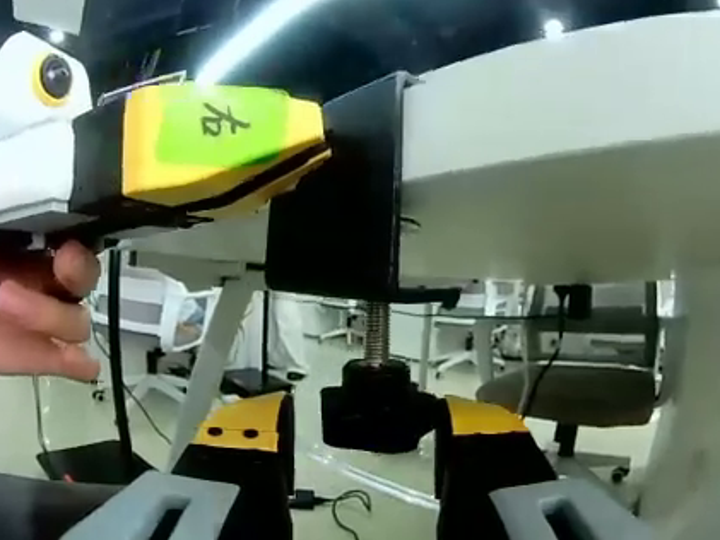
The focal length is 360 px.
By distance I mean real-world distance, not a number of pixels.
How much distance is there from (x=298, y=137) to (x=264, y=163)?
1.0 centimetres

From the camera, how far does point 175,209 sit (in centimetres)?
8.7

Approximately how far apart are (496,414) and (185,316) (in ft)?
4.953

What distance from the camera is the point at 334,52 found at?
3135 mm

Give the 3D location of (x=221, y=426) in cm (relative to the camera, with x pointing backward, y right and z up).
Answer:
(-8.6, -3.7, -4.3)

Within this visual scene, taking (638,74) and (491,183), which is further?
(491,183)

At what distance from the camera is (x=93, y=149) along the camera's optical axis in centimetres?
6.6

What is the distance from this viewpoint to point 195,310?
145.8 centimetres

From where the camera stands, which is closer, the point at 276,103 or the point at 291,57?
the point at 276,103

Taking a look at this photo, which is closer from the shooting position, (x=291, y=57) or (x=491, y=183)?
(x=491, y=183)

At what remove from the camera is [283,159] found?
8.2 centimetres

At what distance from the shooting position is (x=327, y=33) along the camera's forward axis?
2.867m

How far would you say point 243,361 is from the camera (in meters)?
2.155

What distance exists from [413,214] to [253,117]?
0.052m

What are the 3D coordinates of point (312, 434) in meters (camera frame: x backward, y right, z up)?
(-1.496, -0.214, -0.745)

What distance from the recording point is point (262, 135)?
0.074 meters

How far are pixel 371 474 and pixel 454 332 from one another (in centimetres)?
178.0

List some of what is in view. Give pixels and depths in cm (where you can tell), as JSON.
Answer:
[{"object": "black clamp fixture", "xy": [344, 223], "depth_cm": 8.6}, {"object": "office chair", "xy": [582, 393]}, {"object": "black knob", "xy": [377, 419], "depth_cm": 9.3}, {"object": "white desk", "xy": [625, 137], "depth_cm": 4.5}]
